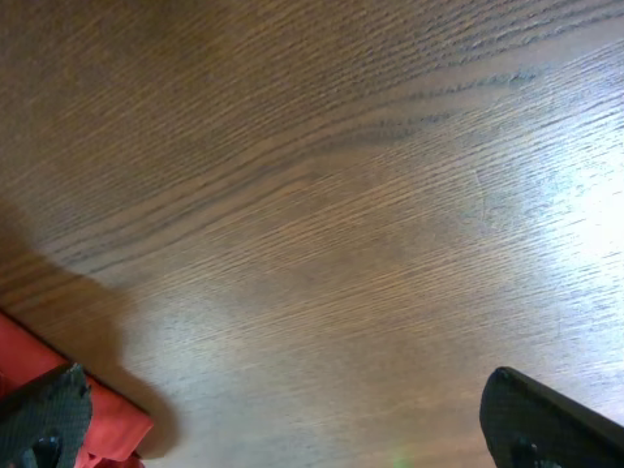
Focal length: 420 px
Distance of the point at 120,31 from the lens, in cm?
17 cm.
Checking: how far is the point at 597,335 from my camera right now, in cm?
Roughly 25 cm from the viewpoint.
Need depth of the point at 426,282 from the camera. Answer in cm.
Maybe 23 cm.
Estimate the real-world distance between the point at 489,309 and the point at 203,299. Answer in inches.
About 6 in, straight-line.
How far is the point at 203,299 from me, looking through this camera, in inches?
Its depth is about 10 in.
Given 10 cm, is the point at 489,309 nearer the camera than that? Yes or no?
no
